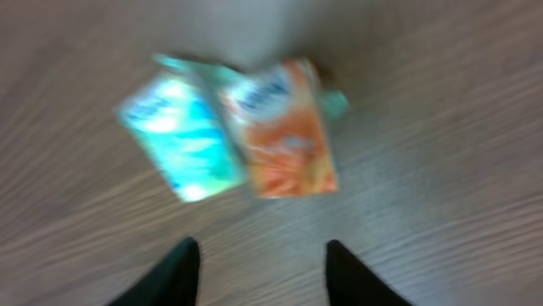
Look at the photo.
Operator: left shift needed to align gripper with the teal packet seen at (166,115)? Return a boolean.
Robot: True
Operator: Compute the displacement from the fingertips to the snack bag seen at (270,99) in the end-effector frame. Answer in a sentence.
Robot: The fingertips need to go 0.0 centimeters right, 3.6 centimeters up and 7.0 centimeters forward.
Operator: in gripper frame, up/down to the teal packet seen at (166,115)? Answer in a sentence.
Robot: Shift 2.5 centimeters up to line up.
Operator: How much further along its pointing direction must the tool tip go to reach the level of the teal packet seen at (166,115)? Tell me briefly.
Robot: The teal packet seen at (166,115): 8.0 centimeters.
